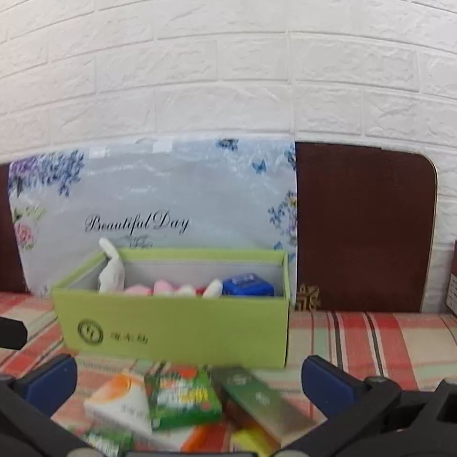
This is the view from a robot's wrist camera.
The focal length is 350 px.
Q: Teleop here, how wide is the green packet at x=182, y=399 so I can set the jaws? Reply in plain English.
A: Around 2.4 inches, I'd say.
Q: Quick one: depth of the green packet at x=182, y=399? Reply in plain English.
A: 11.5 inches or so.
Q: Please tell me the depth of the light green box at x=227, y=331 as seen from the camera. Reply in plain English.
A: Close to 14.4 inches.
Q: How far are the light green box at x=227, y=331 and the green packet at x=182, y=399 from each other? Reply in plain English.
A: About 3.9 inches apart.
